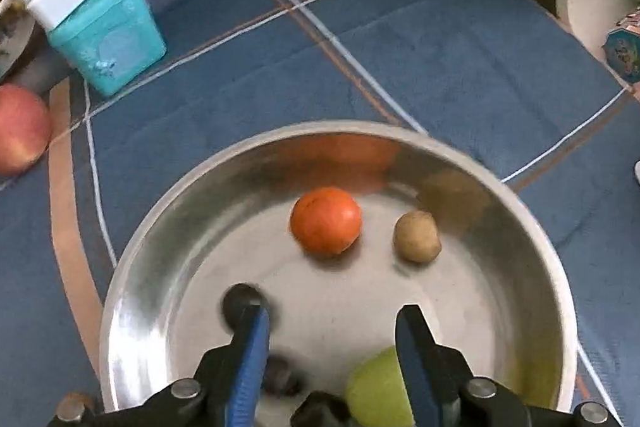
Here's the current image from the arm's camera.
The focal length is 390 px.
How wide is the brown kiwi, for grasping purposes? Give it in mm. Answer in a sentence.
It measures about 24 mm.
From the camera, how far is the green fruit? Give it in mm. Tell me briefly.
Around 151 mm.
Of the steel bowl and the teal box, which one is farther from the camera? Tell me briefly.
the teal box
